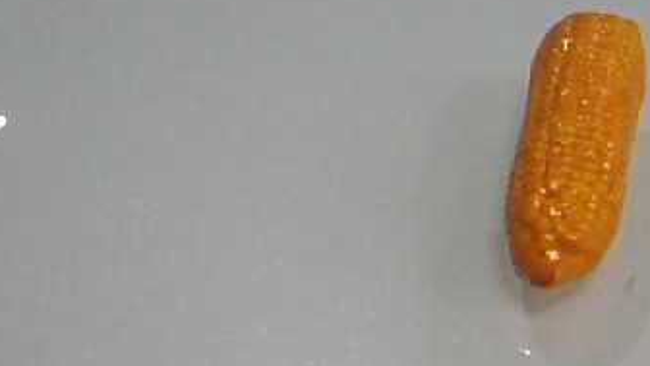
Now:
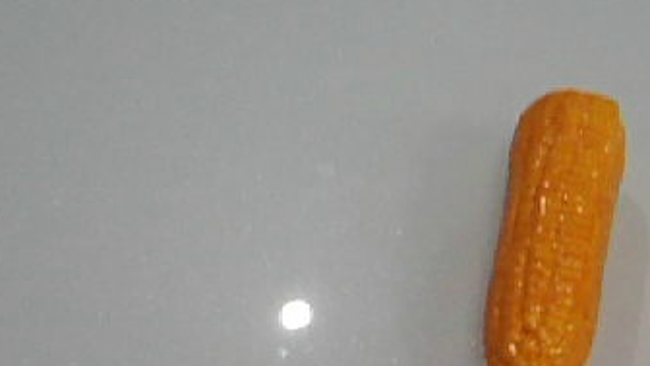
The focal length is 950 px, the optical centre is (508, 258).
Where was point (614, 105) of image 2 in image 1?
[634, 24]
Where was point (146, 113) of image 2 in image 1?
[168, 68]
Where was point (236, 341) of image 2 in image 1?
[247, 243]
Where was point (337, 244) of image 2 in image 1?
[354, 166]
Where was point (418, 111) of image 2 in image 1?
[438, 65]
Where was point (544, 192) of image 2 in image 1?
[565, 82]
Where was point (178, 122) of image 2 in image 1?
[200, 75]
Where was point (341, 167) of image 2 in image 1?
[360, 107]
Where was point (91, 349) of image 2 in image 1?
[96, 250]
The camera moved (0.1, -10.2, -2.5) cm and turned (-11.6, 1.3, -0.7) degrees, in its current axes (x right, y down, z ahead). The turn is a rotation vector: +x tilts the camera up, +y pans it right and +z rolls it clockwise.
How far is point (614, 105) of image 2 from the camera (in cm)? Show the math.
In image 1: (634, 24)
Lens distortion: small
Without the rotation = (634, 24) rotated by (11.6, -1.3, 0.7) degrees = (625, -191)
Shift in y = -191 - 105 = -296 px
Pixels from centre = -191 - 258 = -449 px
Depth = (focal length * move down - pixels from centre * move ahead) / shift = (950 * (-10.2) - (-449) * (-2.5)) / (-296) = (-9690 - 1122.5) / (-296) = -10812.5 / (-296) = 36.5 cm
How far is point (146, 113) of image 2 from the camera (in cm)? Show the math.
In image 1: (168, 68)
Lens distortion: small
Without the rotation = (168, 68) rotated by (11.6, -1.3, 0.7) degrees = (124, -151)
Shift in y = -151 - 113 = -264 px
Pixels from centre = -151 - 258 = -409 px
Depth = (focal length * move down - pixels from centre * move ahead) / shift = (950 * (-10.2) - (-409) * (-2.5)) / (-264) = (-9690 - 1022.5) / (-264) = -10712.5 / (-264) = 40.6 cm
